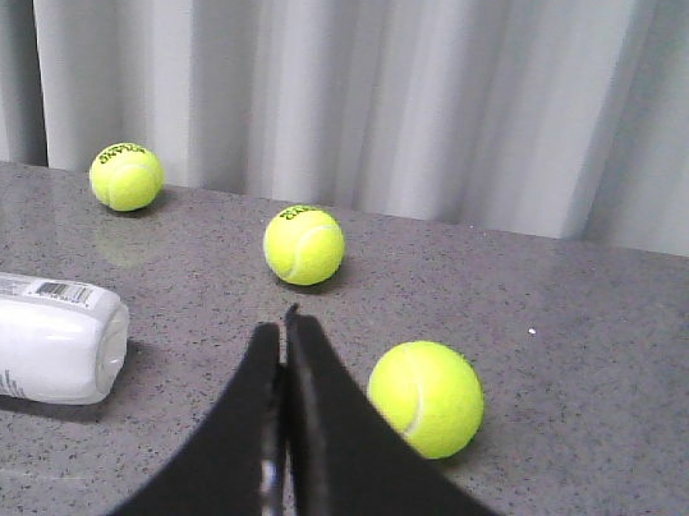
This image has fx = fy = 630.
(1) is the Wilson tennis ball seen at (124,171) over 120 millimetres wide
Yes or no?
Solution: No
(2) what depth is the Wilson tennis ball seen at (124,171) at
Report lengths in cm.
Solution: 58.9 centimetres
